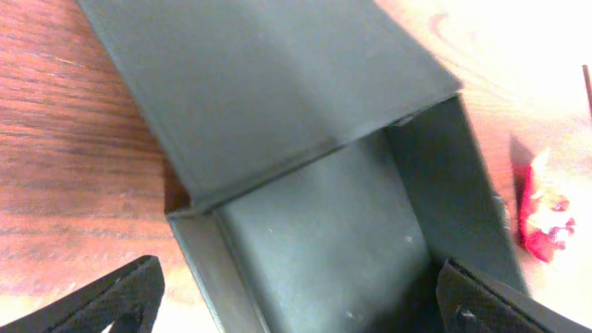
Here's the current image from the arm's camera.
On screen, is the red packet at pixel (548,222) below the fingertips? no
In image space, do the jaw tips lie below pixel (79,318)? no
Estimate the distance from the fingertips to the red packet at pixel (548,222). 43.6cm
